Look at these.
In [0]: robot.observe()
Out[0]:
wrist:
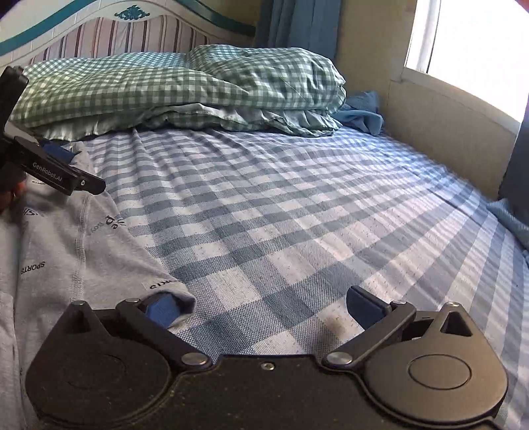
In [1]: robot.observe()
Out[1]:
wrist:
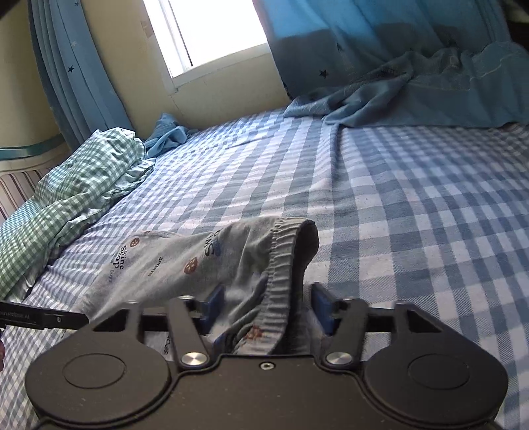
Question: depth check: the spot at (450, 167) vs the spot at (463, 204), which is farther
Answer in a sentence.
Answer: Of the spot at (450, 167) and the spot at (463, 204), the more distant from the viewpoint is the spot at (450, 167).

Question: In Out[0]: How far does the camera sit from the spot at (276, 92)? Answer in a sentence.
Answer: Relative to the camera, the spot at (276, 92) sits at a depth of 46.3 centimeters.

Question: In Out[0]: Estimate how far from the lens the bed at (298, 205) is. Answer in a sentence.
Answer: As far as I can tell, the bed at (298, 205) is 27.8 centimeters from the camera.

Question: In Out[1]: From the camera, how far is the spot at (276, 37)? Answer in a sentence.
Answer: Looking through the camera, the spot at (276, 37) is about 72.2 centimeters away.

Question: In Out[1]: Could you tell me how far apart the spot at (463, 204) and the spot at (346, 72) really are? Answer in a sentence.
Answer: Between the spot at (463, 204) and the spot at (346, 72), the distance is 80.6 centimeters.

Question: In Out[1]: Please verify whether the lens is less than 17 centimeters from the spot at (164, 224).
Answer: No

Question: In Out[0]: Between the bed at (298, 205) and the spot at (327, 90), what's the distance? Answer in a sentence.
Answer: Measured in 3D, the distance from the bed at (298, 205) to the spot at (327, 90) is 39.3 centimeters.

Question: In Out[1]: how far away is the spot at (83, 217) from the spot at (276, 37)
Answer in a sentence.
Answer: A straight line from the spot at (276, 37) to the spot at (83, 217) would be 88.4 centimeters long.

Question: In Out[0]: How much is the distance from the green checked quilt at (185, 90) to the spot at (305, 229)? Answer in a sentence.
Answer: Measured in 3D, the distance from the green checked quilt at (185, 90) to the spot at (305, 229) is 35.4 centimeters.

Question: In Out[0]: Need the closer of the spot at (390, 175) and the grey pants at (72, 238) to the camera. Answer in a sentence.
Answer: Of the spot at (390, 175) and the grey pants at (72, 238), the lower depth value goes to the grey pants at (72, 238).

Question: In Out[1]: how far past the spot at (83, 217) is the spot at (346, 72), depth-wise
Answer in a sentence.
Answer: The camera's distance to the spot at (346, 72) is greater than its distance to the spot at (83, 217) by 25.4 centimeters.

